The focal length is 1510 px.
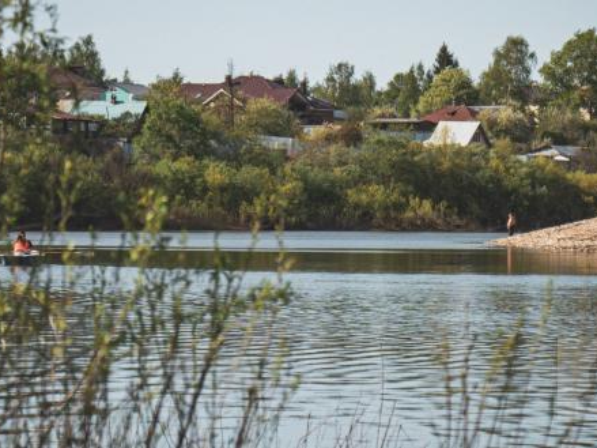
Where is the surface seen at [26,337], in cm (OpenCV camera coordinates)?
(-181, 75, 1008)

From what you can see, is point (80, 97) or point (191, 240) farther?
point (191, 240)

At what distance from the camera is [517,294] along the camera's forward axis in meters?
37.1

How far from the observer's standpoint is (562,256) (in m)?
61.4

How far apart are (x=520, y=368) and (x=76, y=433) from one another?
9620 mm

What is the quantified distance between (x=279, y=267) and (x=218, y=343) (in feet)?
2.10

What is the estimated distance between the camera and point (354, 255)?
60.5 m

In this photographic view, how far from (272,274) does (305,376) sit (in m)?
23.4

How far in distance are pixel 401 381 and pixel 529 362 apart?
292 cm

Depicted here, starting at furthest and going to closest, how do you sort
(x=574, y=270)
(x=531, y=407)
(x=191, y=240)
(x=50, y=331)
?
1. (x=191, y=240)
2. (x=574, y=270)
3. (x=50, y=331)
4. (x=531, y=407)

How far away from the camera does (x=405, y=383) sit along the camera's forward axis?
1969cm

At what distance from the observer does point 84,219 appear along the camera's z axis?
79.7m

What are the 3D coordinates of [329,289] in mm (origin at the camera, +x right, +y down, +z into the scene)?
(798, 1666, 38588)

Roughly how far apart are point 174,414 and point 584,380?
21.5ft

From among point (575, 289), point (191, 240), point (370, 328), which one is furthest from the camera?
point (191, 240)

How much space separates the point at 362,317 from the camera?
98.1 feet

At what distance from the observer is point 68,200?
9560 millimetres

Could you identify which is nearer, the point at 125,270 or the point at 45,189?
the point at 45,189

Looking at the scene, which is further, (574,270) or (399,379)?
(574,270)

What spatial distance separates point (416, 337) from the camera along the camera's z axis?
1022 inches

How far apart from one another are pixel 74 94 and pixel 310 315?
2036cm

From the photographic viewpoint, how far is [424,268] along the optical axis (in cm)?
4959

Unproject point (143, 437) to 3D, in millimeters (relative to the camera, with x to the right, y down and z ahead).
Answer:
(-1392, 1918, 13598)
